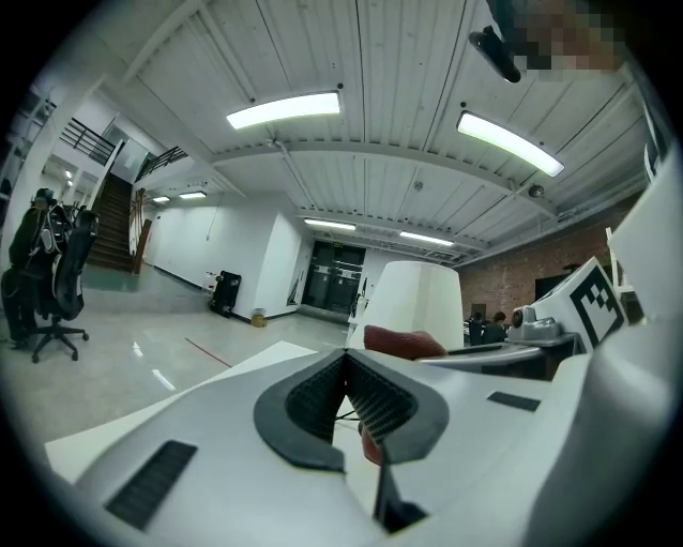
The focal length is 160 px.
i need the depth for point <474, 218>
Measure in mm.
Looks like 2517 mm.
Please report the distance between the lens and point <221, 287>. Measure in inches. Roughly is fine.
I'd estimate 112 in.
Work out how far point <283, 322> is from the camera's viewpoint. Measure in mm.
About 3521 mm.
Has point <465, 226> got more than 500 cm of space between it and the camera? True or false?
false
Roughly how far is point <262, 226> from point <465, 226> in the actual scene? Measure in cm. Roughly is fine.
424 cm or so.
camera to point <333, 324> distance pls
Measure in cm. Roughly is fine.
It's roughly 429 cm from the lens.
